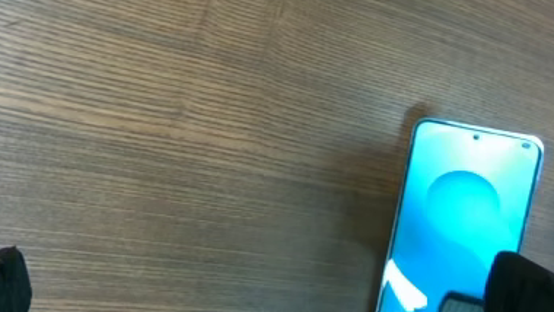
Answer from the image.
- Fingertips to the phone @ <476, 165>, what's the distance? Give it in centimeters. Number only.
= 22.5
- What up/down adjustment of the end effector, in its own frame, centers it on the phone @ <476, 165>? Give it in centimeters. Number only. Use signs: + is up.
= -8.3
